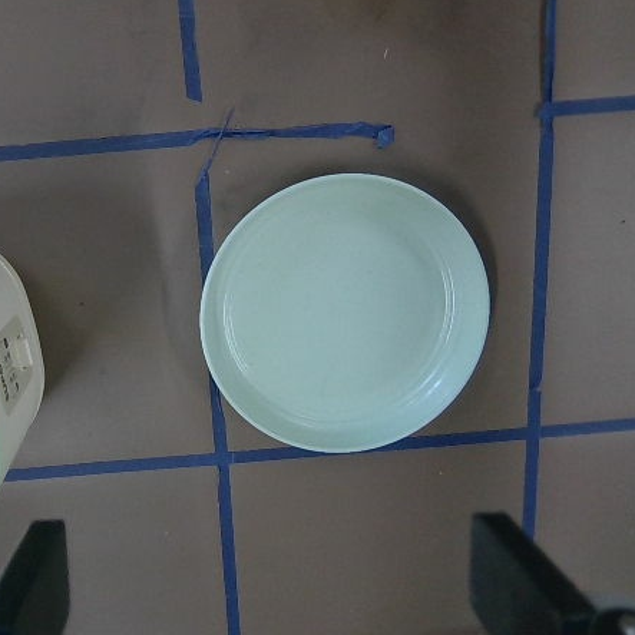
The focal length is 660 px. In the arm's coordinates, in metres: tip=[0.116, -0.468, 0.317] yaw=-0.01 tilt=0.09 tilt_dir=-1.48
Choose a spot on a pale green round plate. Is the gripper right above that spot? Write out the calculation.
Pale green round plate: at (344, 311)
Going straight down, the gripper lands at: (229, 296)
Error right in the picture ≈ 0.082 m
Error up in the picture ≈ -0.013 m
Picture right, in the arm's axes = (cos(yaw), sin(yaw)) = (cos(-0.01), sin(-0.01)) = (1.000, -0.010)
Picture up, in the arm's axes = (-sin(yaw), cos(yaw)) = (0.010, 1.000)
Move = error right × picture right + error up × picture up = 0.082 × (1.000, -0.010) + (-0.013) × (0.010, 1.000) = (0.082, -0.014) m
Target = tip + move = (0.116, -0.468) + (0.082, -0.014) = (0.198, -0.482) m
Distance to move = √(0.082² + (-0.014)²) = 0.083 m
Lined up (within 0.02 m)? 0.083 ≥ 0.02, so no
